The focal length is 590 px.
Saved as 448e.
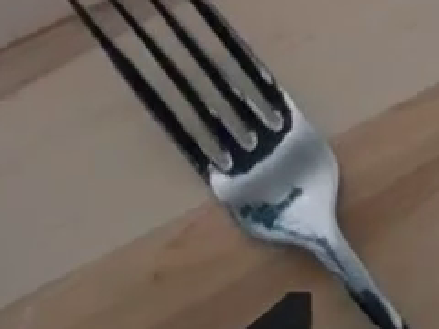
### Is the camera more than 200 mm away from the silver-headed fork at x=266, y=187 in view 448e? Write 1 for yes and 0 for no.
0

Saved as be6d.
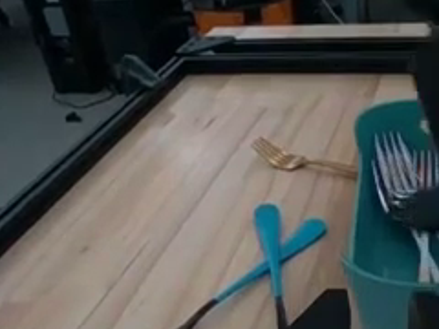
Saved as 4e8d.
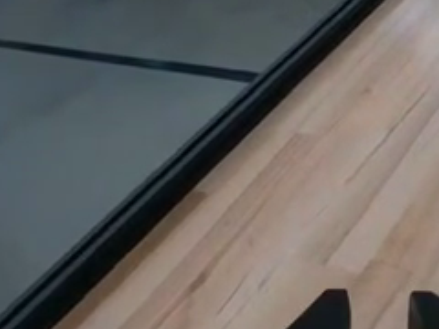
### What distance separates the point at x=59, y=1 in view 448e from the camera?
150 mm.

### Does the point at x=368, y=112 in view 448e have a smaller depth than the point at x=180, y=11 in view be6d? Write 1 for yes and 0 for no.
1

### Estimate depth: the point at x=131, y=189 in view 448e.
138 mm.

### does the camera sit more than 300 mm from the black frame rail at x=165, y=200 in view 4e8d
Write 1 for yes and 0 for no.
1

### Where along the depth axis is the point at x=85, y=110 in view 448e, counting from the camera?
144 mm.

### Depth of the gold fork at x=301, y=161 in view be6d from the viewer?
537 mm.

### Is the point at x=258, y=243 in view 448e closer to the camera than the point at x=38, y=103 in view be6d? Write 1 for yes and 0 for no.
1

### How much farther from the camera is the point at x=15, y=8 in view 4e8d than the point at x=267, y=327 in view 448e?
4090 mm.

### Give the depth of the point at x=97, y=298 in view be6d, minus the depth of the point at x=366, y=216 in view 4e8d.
80 mm.

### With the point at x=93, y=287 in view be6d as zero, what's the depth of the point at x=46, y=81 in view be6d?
3122 mm.

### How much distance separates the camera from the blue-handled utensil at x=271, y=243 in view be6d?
437 mm.

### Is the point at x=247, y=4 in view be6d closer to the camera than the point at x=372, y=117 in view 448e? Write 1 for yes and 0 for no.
0

